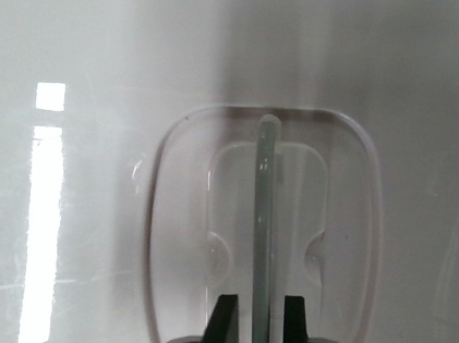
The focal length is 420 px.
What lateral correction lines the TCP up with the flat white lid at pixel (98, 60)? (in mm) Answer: 68 mm to the left
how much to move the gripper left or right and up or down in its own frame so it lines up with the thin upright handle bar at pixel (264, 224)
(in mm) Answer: 1 mm to the right, then 34 mm up
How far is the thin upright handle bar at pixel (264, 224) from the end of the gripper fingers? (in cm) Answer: 3.9 cm
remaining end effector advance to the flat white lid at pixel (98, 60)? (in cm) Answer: 2.0 cm
